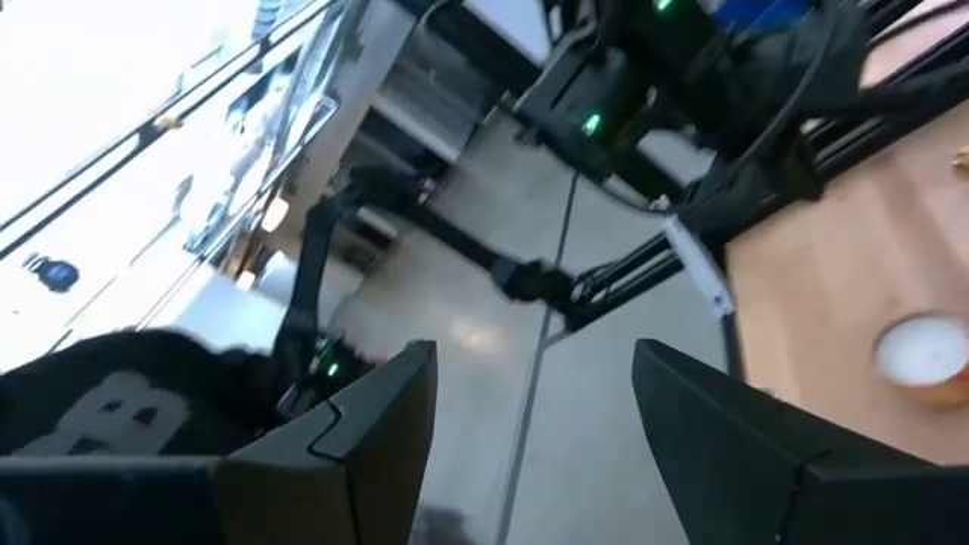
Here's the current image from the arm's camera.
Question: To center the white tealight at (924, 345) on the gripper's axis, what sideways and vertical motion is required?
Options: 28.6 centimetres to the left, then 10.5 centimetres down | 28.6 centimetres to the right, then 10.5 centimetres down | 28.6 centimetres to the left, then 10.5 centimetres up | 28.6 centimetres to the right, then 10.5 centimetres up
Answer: 28.6 centimetres to the right, then 10.5 centimetres down

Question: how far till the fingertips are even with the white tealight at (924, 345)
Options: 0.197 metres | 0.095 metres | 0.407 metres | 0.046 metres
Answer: 0.197 metres

